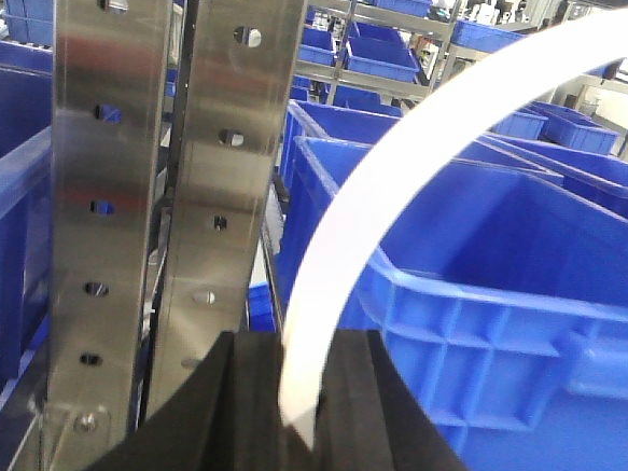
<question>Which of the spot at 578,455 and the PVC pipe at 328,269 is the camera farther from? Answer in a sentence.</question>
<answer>In terms of distance to the camera, between the spot at 578,455 and the PVC pipe at 328,269 the larger belongs to the spot at 578,455.</answer>
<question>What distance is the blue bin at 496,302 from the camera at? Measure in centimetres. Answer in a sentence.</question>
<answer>The distance between the lens and the blue bin at 496,302 is 28cm.</answer>
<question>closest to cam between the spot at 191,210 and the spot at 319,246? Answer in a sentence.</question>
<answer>Between the spot at 191,210 and the spot at 319,246, the one that comes first in depth is the spot at 319,246.</answer>
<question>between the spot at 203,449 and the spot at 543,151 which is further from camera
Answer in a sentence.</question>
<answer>Between the spot at 203,449 and the spot at 543,151, the one lying at greater depth is the spot at 543,151.</answer>
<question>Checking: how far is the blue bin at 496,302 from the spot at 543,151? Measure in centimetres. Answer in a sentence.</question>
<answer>The vector from the blue bin at 496,302 to the spot at 543,151 has a length of 102cm.</answer>
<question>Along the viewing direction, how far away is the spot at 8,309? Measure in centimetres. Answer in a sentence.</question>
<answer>The image puts the spot at 8,309 at a depth of 30cm.</answer>
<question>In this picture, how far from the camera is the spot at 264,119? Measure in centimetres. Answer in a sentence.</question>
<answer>Seen from the camera, the spot at 264,119 lies at a depth of 27cm.</answer>
